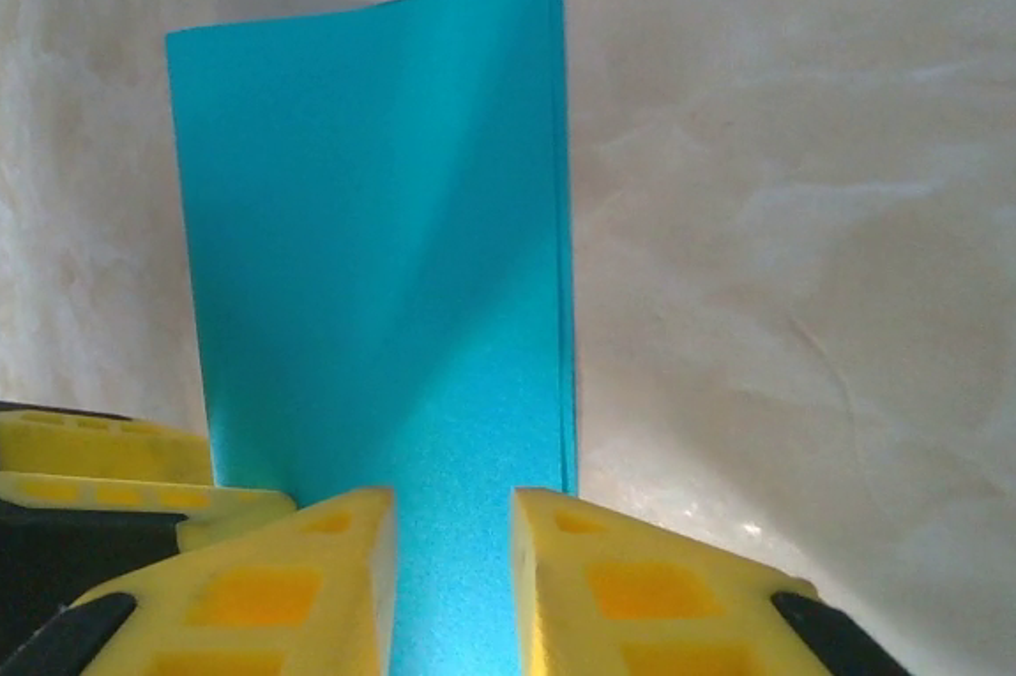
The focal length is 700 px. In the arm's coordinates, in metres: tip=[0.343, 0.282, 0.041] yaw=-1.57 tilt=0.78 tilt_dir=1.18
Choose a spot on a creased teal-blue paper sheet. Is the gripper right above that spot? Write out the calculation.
Creased teal-blue paper sheet: pixel (373, 154)
Spot straight below the gripper: (575, 450)
Error right in the image ≈ -0.044 m
Error up in the image ≈ 0.047 m
Image right, in the arm's axes = (cos(yaw), sin(yaw)) = (cos(-1.57), sin(-1.57)) = (0.001, -1.000)
Image up, in the arm's axes = (-sin(yaw), cos(yaw)) = (1.000, 0.001)
Move = error right · image right + error up · image up = -0.044 · (0.001, -1.000) + 0.047 · (1.000, 0.001) = (0.047, 0.044) m
Goal = tip + move = (0.343, 0.282) + (0.047, 0.044) = (0.390, 0.326) m
Length of the move = √(0.047² + 0.044²) = 0.064 m
Lined up (within 0.02 m)? 0.064 ≥ 0.02, so no
